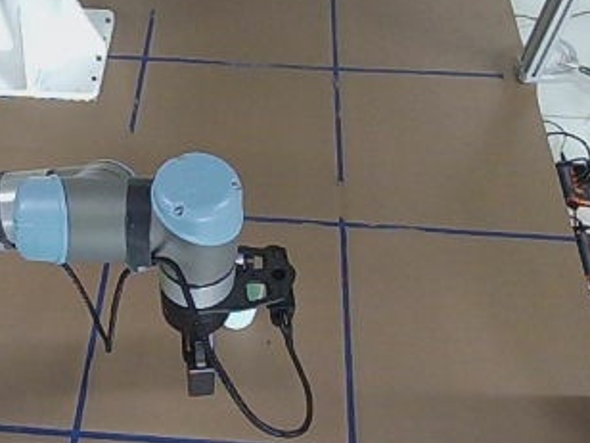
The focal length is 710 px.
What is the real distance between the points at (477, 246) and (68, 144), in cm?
76.7
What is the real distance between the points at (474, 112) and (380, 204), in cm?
31.8
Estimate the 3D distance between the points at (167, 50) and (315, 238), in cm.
55.6
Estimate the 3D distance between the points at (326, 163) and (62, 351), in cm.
59.0
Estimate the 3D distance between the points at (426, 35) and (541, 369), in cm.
77.9
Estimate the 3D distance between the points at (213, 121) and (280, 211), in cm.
25.1
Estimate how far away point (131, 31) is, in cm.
153.5
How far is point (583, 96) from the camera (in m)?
1.571
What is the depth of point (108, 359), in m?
1.092
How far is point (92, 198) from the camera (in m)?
0.592
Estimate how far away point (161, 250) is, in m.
0.596
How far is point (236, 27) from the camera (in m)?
1.552
